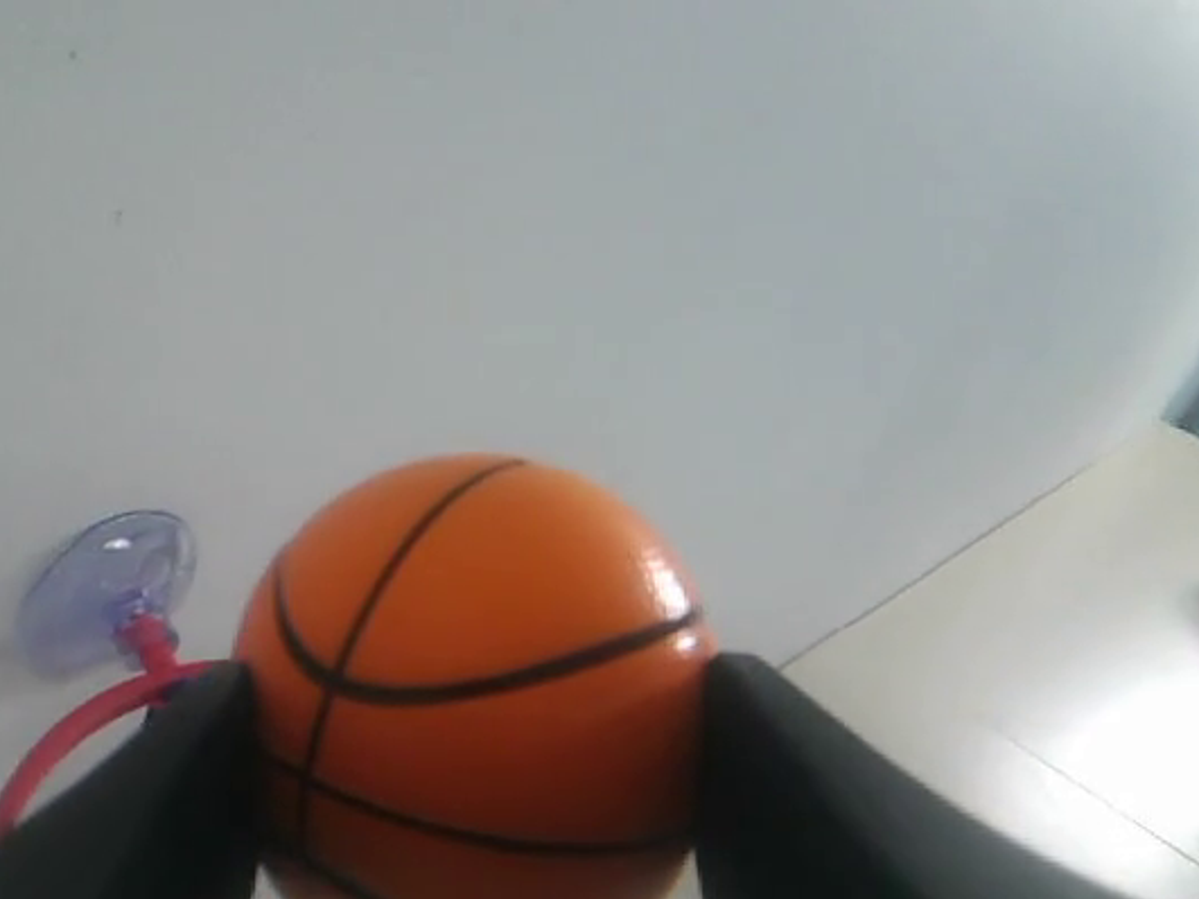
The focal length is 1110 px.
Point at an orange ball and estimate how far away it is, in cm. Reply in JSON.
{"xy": [475, 644], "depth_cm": 10.8}
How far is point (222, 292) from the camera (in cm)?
20.3
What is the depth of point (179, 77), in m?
0.174
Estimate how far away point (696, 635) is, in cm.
12.0
